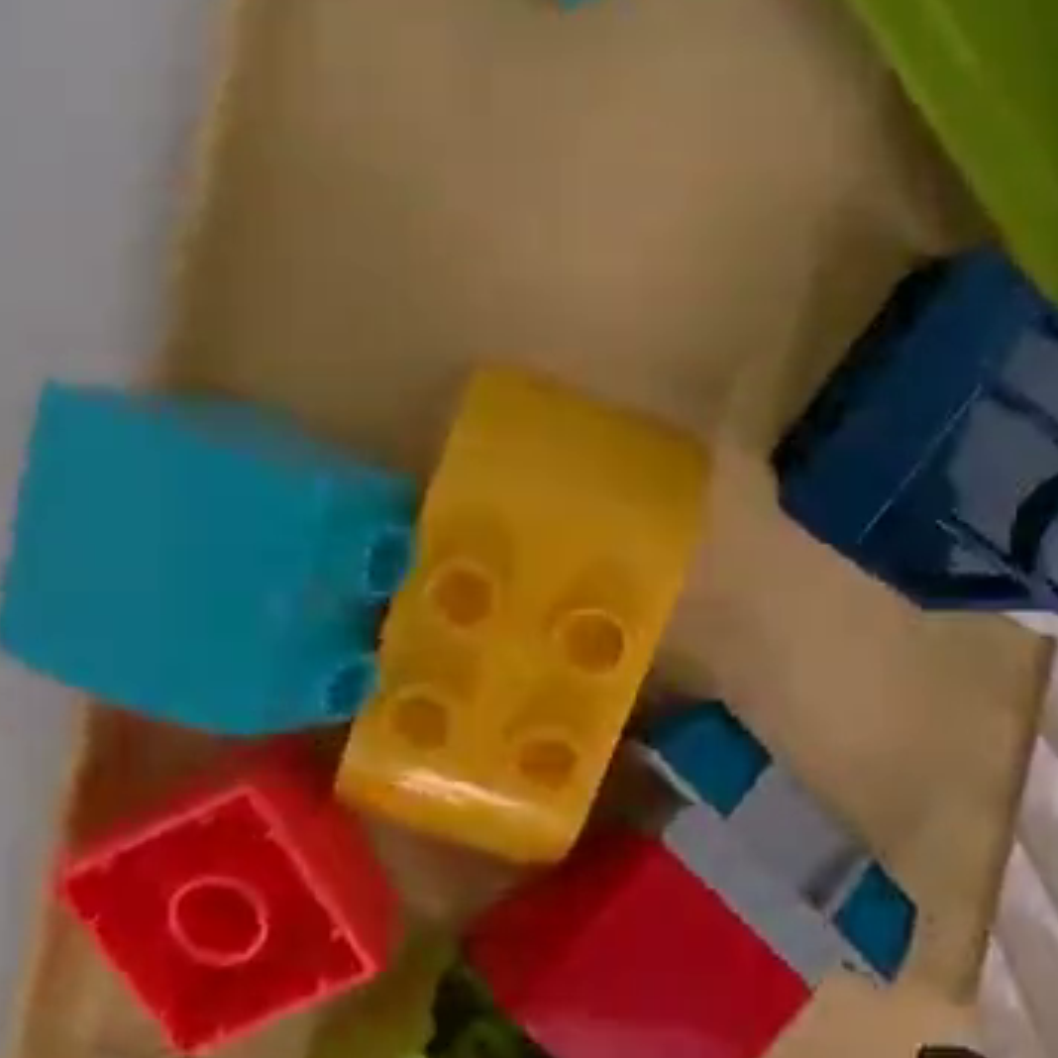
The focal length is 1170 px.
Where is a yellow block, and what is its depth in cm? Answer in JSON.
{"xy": [563, 506], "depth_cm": 13.6}
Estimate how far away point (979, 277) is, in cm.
11.3
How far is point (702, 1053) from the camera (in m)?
0.152
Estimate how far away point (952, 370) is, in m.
0.115
